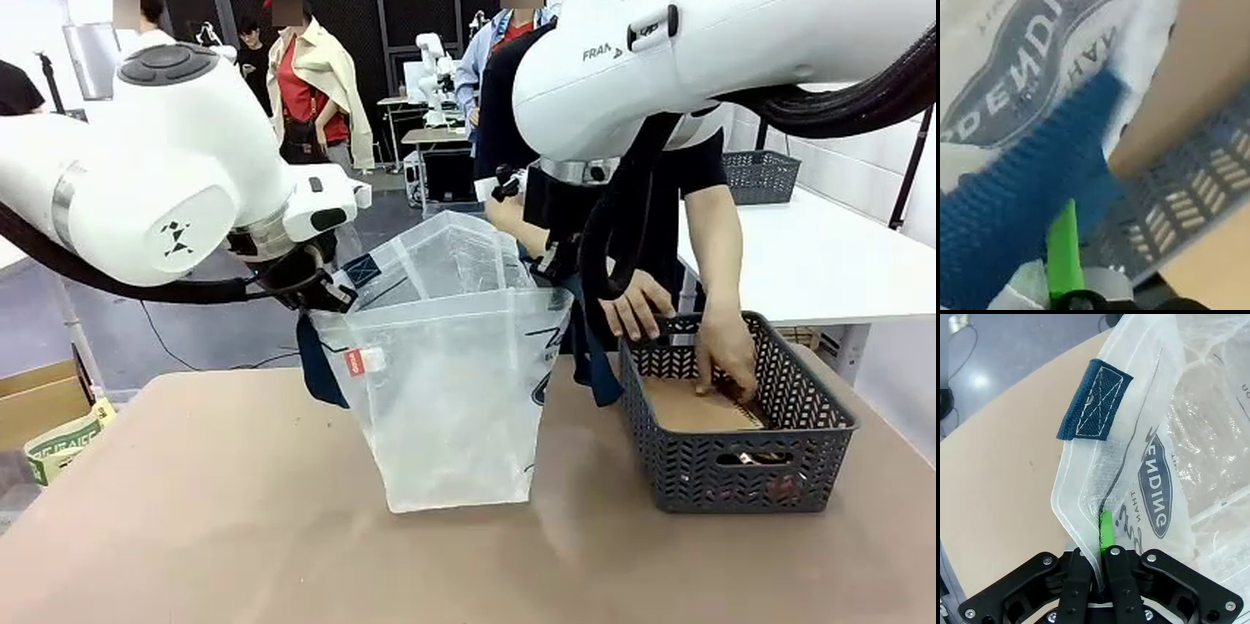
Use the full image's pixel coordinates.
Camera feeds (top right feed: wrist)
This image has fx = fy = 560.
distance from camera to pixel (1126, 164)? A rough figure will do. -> Approximately 407 mm
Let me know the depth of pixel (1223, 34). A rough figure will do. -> Approximately 387 mm
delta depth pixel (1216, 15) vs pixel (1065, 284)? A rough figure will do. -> Approximately 269 mm
